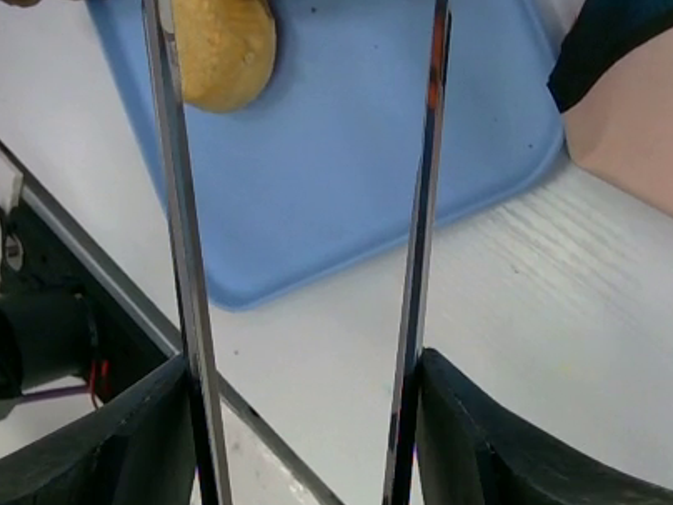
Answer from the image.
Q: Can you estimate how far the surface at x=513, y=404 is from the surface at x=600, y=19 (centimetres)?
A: Close to 15.2 centimetres.
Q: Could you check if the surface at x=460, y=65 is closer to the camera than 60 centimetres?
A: Yes.
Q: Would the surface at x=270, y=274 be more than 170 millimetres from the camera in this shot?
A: Yes.
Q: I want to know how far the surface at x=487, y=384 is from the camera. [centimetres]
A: Estimated at 28.0 centimetres.
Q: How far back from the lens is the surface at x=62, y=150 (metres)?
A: It's 0.432 metres away.
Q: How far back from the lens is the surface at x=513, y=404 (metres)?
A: Roughly 0.275 metres.
